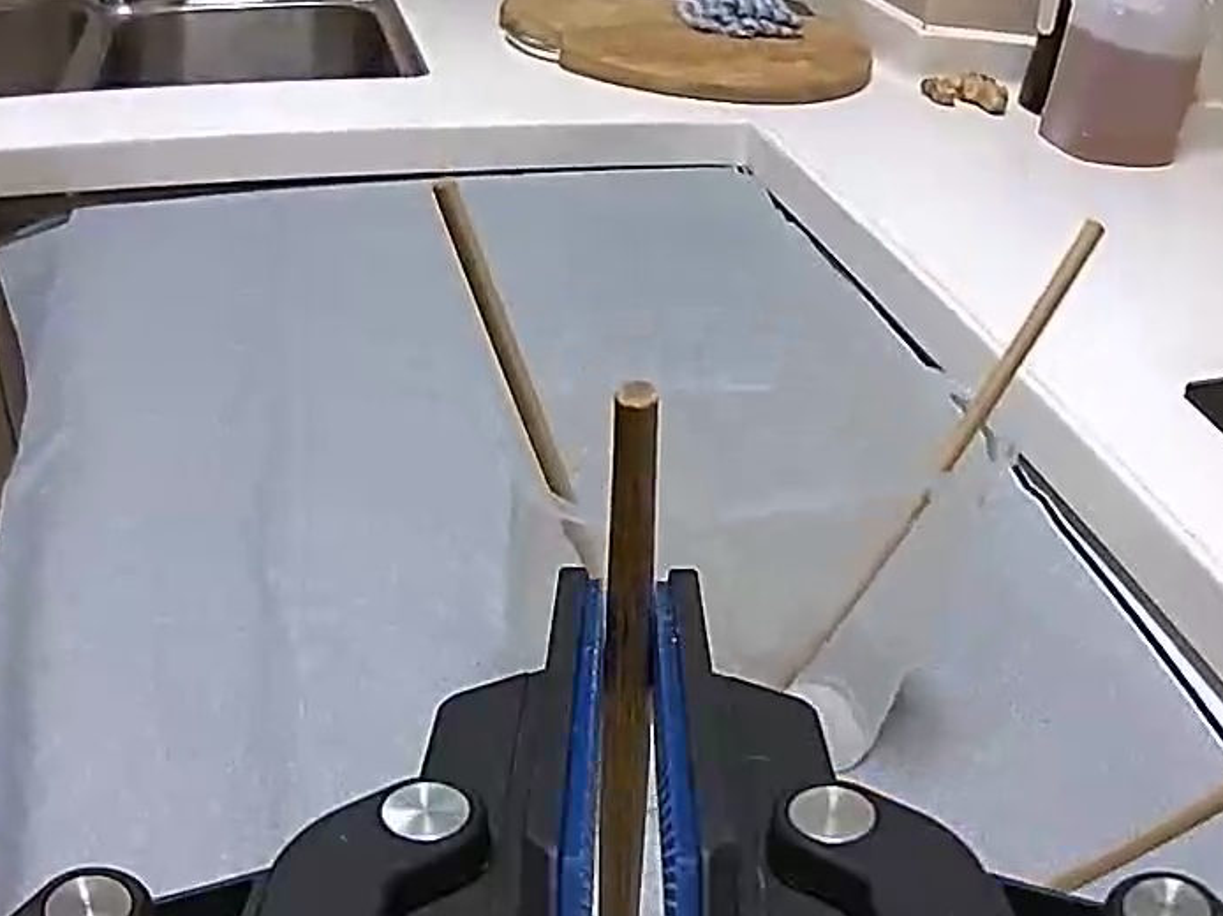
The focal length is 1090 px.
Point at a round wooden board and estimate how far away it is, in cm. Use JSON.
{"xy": [614, 37], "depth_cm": 91.3}
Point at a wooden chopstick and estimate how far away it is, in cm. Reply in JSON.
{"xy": [1084, 243], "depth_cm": 31.3}
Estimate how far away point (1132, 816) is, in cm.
36.9
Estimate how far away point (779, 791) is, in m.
0.08
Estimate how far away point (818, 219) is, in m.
0.74
